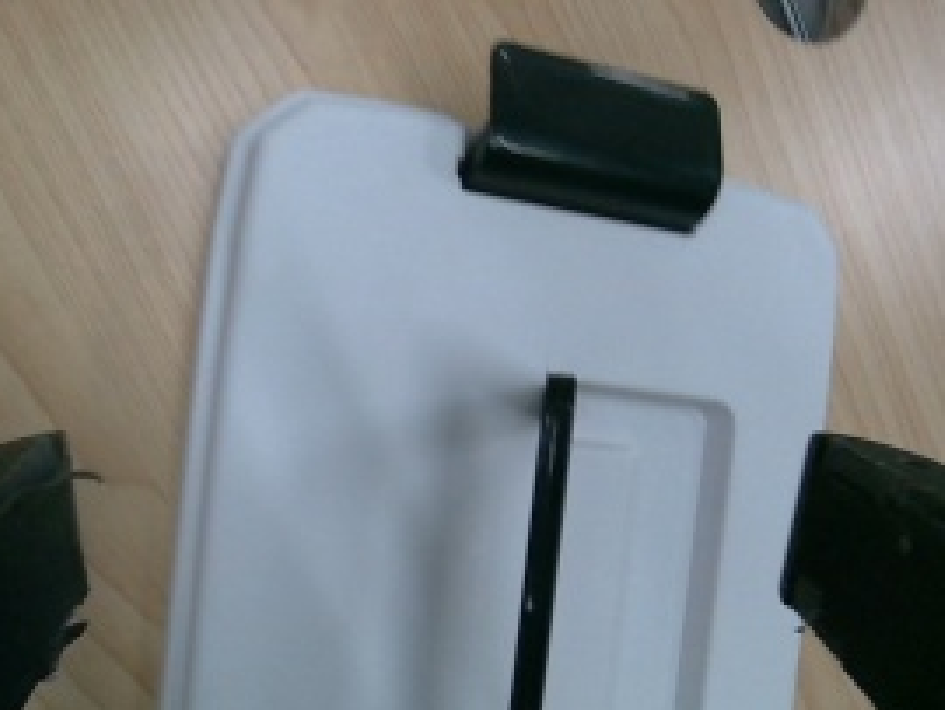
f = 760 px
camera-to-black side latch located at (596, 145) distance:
18.5 centimeters
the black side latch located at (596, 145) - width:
3.5 centimeters
